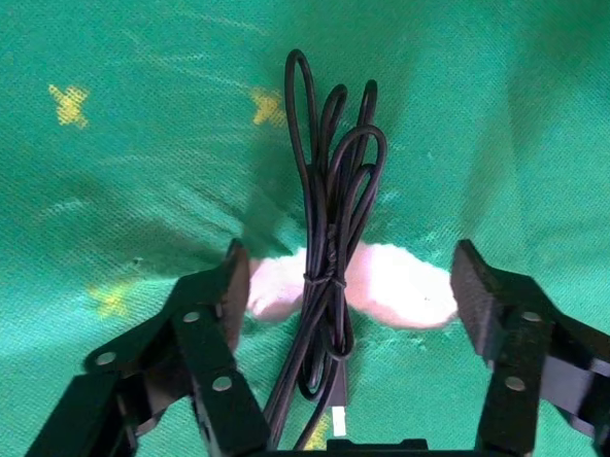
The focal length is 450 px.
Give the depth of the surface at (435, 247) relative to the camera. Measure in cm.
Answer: 16.9 cm
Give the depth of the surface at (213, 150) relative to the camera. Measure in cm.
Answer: 15.8 cm
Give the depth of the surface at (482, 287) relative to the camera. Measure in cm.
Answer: 12.6 cm
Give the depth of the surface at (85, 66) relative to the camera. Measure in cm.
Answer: 15.2 cm
